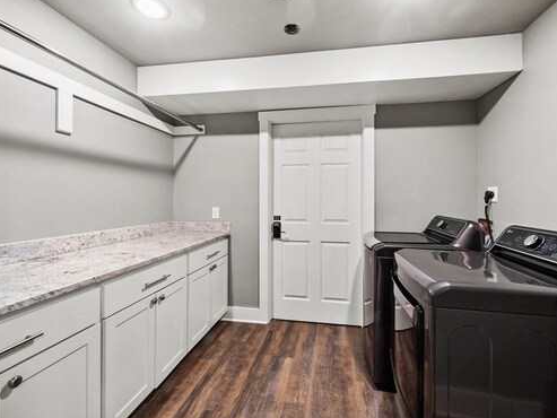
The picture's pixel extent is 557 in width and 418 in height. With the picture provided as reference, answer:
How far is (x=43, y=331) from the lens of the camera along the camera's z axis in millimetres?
1048

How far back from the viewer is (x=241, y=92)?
2.22 metres

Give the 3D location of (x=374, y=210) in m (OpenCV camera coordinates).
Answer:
(0.89, 0.01, 2.57)

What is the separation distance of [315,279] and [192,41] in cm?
232

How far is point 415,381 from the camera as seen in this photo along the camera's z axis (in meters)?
1.05

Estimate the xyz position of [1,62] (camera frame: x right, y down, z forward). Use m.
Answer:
(-1.24, -0.66, 1.26)

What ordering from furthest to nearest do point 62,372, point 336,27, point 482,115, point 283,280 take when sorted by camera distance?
1. point 283,280
2. point 482,115
3. point 336,27
4. point 62,372

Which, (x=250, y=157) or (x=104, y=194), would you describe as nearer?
(x=104, y=194)

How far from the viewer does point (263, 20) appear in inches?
68.2

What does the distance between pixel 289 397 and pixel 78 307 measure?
1327 millimetres

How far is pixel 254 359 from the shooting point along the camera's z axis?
219 centimetres

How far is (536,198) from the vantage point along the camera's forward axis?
1662 millimetres

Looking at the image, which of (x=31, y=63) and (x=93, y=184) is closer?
(x=31, y=63)

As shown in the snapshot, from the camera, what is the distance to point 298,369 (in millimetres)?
2060

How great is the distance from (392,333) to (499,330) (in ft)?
2.84

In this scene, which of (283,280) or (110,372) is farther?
(283,280)

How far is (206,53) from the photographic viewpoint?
2141 millimetres

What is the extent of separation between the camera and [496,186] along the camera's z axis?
2089 mm

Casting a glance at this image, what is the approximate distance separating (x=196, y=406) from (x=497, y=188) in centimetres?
256

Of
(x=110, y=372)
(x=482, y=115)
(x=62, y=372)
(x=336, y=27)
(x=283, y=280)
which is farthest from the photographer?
(x=283, y=280)

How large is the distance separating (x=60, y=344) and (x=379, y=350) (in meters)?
1.71

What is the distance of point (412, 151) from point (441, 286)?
1896mm

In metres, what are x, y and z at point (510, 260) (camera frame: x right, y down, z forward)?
(1.09, 0.24, 1.30)
